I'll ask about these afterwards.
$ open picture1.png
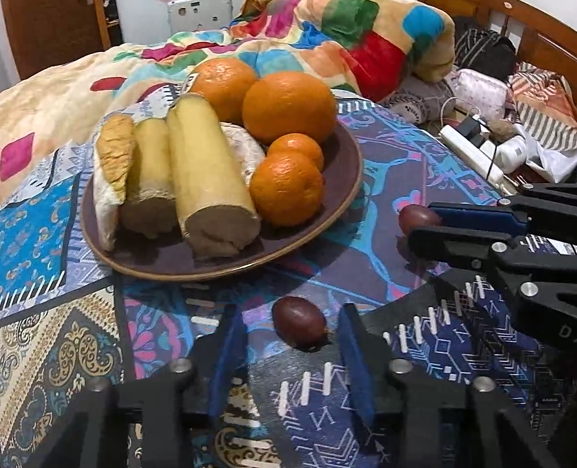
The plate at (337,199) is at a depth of 5.9 in.
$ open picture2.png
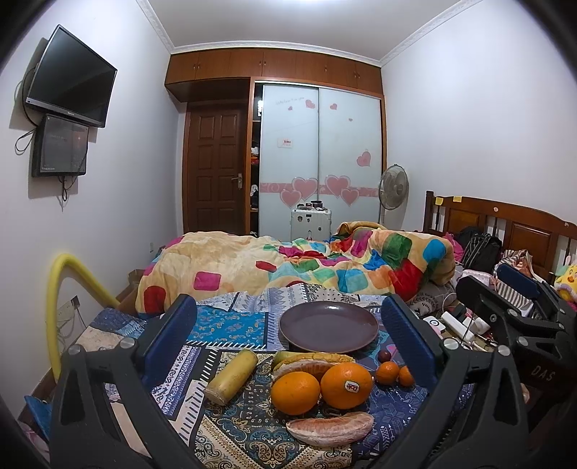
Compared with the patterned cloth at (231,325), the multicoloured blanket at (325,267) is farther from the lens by 17.1 in.
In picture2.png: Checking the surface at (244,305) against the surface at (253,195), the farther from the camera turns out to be the surface at (253,195).
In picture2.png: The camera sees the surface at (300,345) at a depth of 13.5 in.
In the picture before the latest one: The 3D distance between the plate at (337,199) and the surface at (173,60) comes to 24.8 in.
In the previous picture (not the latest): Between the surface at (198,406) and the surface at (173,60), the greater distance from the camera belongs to the surface at (173,60).
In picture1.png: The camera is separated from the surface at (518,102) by 23.4 in.
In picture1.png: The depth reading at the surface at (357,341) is 3.6 in.
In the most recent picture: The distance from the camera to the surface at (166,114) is 80.1 in.
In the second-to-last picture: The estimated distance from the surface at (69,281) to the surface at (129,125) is 4.1 in.
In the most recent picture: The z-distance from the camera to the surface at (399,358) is 11.9 in.
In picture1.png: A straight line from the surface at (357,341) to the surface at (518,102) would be 37.7 in long.
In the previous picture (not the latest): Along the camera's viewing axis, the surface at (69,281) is 5.5 in out.
